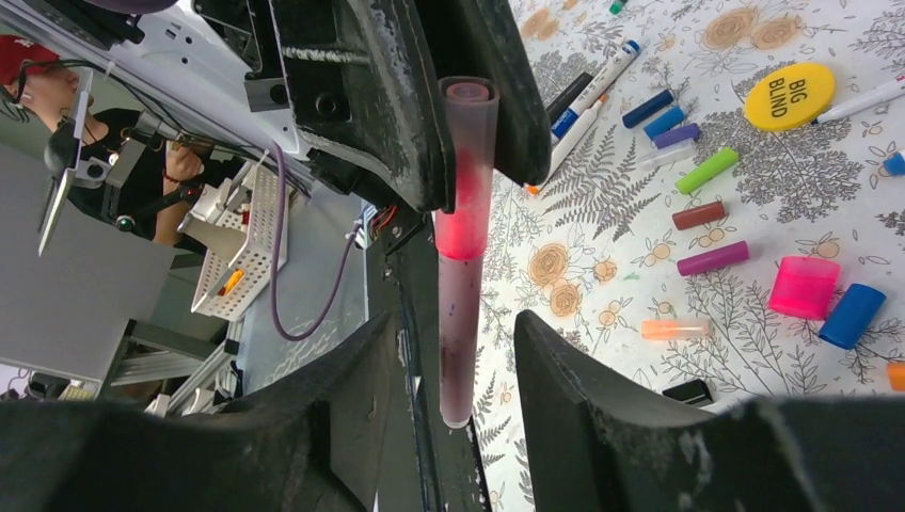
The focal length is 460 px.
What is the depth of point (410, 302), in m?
0.519
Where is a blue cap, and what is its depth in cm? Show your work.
Pixel: (850, 319)
Edges: (834, 343), (870, 288)
Span in the image = sqrt((870 - 834)^2 + (343 - 288)^2) = 66 px
Physical span ≈ 3.2 cm
Depth = focal length * physical span / span in the image = 460 * 3.2 / 66 = 22.3 cm
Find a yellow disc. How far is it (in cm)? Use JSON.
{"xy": [790, 96], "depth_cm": 30.1}
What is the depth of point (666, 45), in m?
0.408
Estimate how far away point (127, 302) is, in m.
2.185
